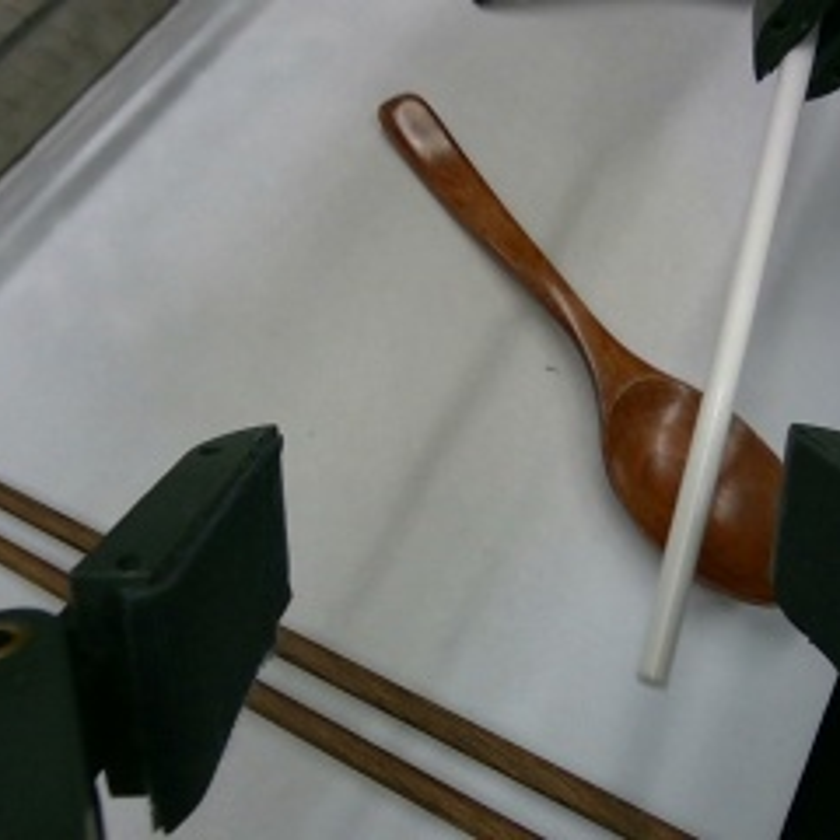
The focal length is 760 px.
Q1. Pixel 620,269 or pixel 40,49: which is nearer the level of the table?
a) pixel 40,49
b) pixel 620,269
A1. b) pixel 620,269

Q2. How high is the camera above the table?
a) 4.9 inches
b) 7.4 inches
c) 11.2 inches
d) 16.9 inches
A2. b) 7.4 inches

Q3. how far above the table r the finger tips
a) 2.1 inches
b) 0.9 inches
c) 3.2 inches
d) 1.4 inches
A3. c) 3.2 inches

